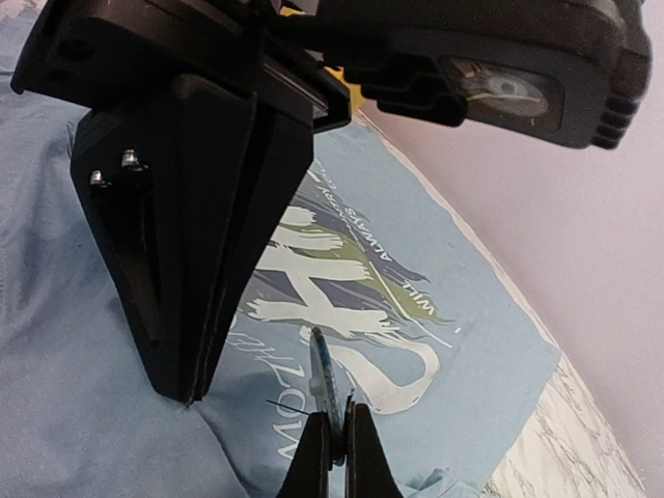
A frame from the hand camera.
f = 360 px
Prompt: What distance is the spot at pixel column 571, row 482 from the camera at (inches)?
Response: ~9.2 inches.

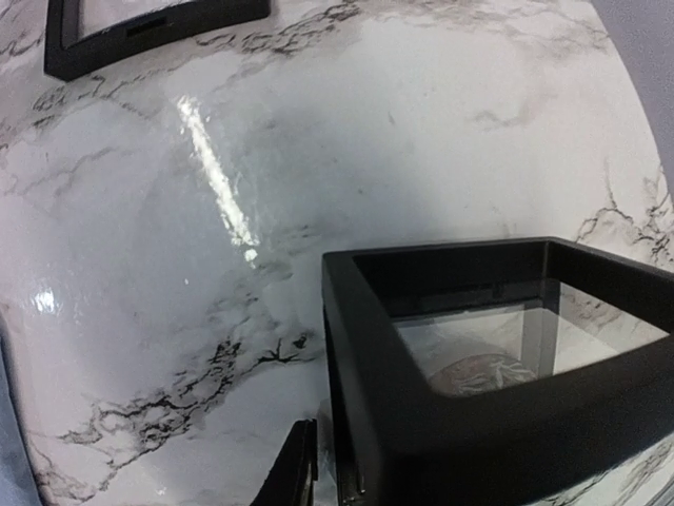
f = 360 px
Prompt: What distance is the spot at pixel column 596, row 82 from the camera at (inches)?
Response: ~3.9 inches.

